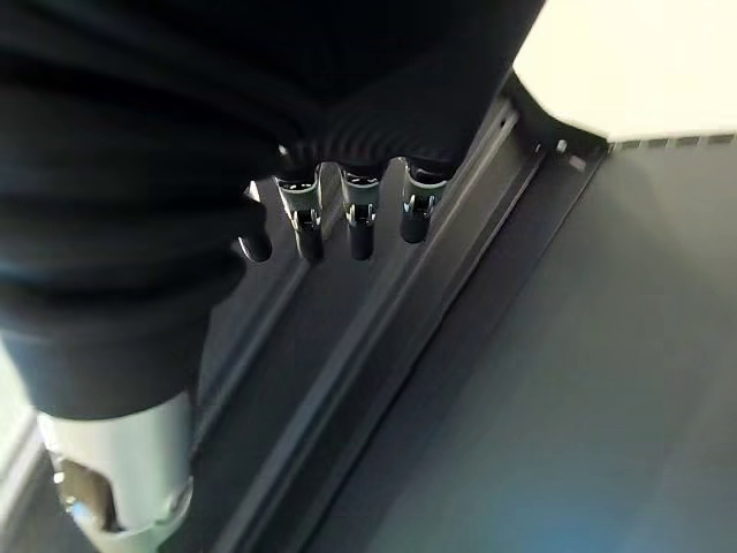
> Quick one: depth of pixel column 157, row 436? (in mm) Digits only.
76
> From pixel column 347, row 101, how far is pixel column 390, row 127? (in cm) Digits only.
1.2
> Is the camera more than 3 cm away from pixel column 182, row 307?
Yes.
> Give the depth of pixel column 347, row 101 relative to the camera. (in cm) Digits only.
6.3
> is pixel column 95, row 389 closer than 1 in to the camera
No.
